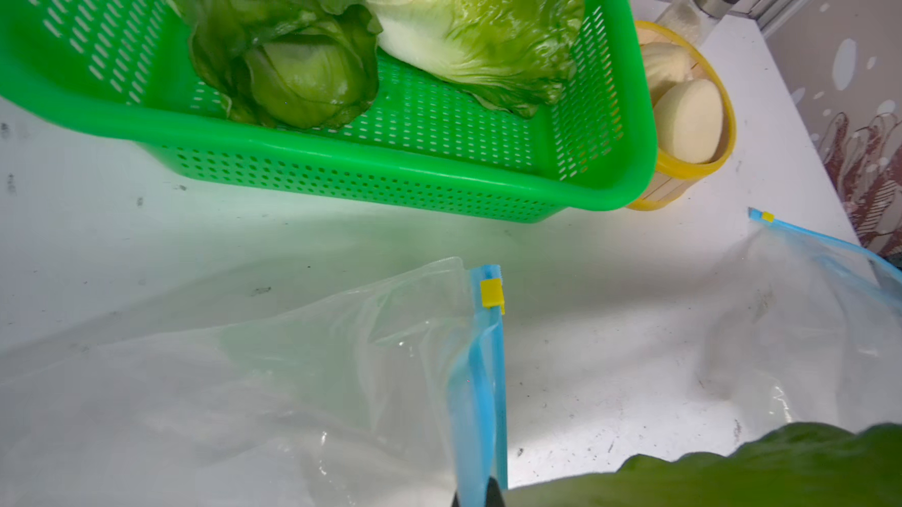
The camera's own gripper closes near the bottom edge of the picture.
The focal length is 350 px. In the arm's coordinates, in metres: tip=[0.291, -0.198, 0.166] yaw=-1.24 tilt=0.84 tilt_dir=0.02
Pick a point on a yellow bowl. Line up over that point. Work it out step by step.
Yellow bowl: at (676, 175)
Spot straight below the gripper: (397, 451)
Error right in the image ≈ 0.230 m
Error up in the image ≈ 0.217 m
Image right, in the arm's axes = (cos(yaw), sin(yaw)) = (cos(-1.24), sin(-1.24)) = (0.325, -0.946)
Image up, in the arm's axes = (-sin(yaw), cos(yaw)) = (0.946, 0.325)
Move = error right × image right + error up × image up = 0.230 × (0.325, -0.946) + 0.217 × (0.946, 0.325) = (0.280, -0.147) m
New position = tip + move = (0.291, -0.198) + (0.280, -0.147) = (0.571, -0.345) m
Distance to move = √(0.280² + (-0.147)²) = 0.316 m
Lined up before moving (within 0.02 m)? 0.316 ≥ 0.02, so no
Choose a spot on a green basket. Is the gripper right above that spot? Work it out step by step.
Green basket: at (90, 62)
Spot straight below the gripper: (397, 451)
Error right in the image ≈ -0.188 m
Error up in the image ≈ 0.195 m
Image right, in the arm's axes = (cos(yaw), sin(yaw)) = (cos(-1.24), sin(-1.24)) = (0.325, -0.946)
Image up, in the arm's axes = (-sin(yaw), cos(yaw)) = (0.946, 0.325)
Move = error right × image right + error up × image up = -0.188 × (0.325, -0.946) + 0.195 × (0.946, 0.325) = (0.123, 0.241) m
New position = tip + move = (0.291, -0.198) + (0.123, 0.241) = (0.414, 0.043) m
Distance to move = √(0.123² + 0.241²) = 0.271 m
Lined up (within 0.02 m)? 0.271 ≥ 0.02, so no
